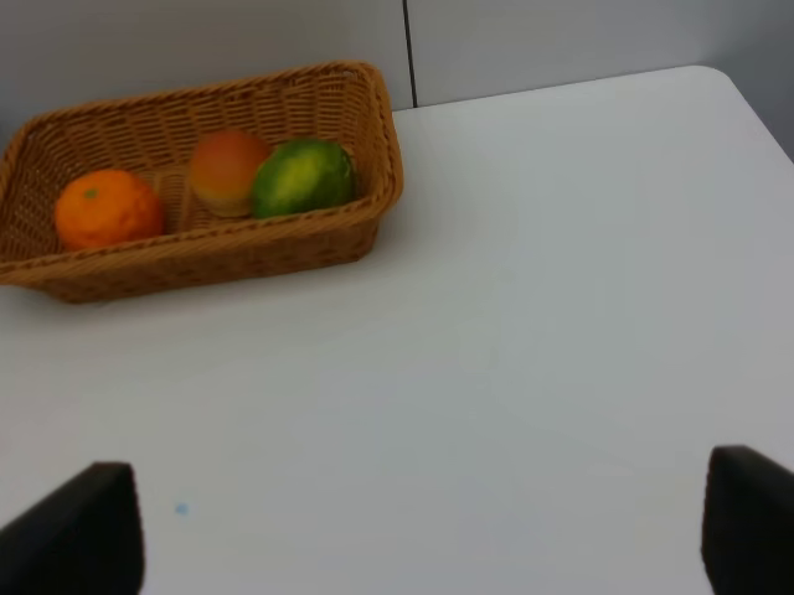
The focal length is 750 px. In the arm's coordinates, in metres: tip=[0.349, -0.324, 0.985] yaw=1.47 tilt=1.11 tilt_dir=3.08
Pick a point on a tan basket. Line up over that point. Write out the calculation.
Tan basket: at (200, 254)
Going straight down, the gripper lands: below the image
Gap right in the image: about -0.147 m
Gap up in the image: about 0.283 m
Image right, in the arm's axes = (cos(yaw), sin(yaw)) = (cos(1.47), sin(1.47)) = (0.101, 0.995)
Image up, in the arm's axes = (-sin(yaw), cos(yaw)) = (-0.995, 0.101)
Move = gap right * image right + gap up * image up = -0.147 * (0.101, 0.995) + 0.283 * (-0.995, 0.101) = (-0.296, -0.118) m
Goal = tip + move = (0.349, -0.324) + (-0.296, -0.118) = (0.053, -0.442) m
Length of the move = sqrt((-0.296)^2 + (-0.118)^2) = 0.319 m
Already lined up (within 0.02 m)? 0.319 >= 0.02, so no
